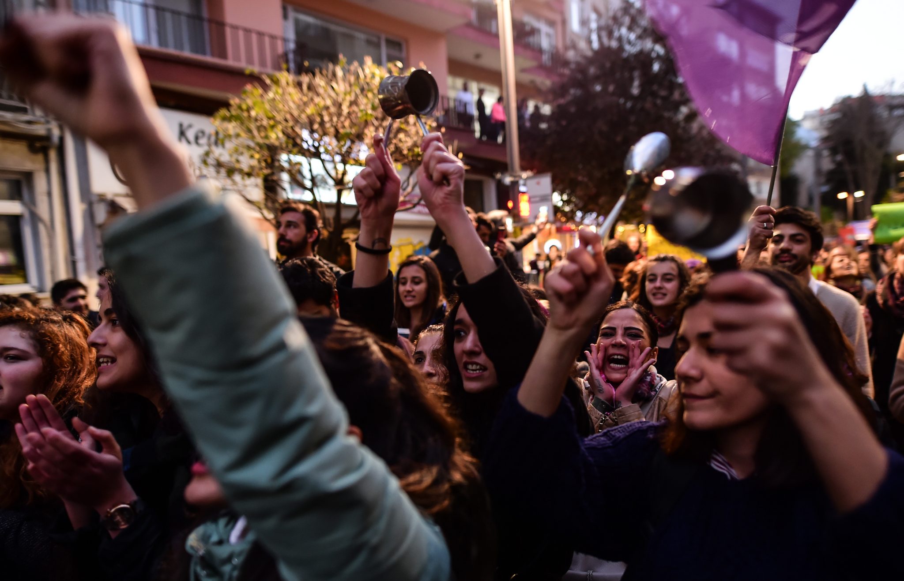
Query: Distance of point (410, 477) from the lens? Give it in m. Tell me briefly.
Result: I'd say 1.07 metres.
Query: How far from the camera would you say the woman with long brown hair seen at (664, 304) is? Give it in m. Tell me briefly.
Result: About 2.89 metres from the camera.
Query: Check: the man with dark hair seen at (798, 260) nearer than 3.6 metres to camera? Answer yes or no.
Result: yes
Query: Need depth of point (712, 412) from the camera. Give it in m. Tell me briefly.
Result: About 1.18 metres.
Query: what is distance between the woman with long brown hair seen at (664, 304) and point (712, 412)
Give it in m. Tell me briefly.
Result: Roughly 1.75 metres.
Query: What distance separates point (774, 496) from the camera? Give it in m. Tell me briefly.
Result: The camera is 1.13 metres from point (774, 496).
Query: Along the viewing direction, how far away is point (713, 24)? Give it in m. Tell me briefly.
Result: 1.34 metres or so.
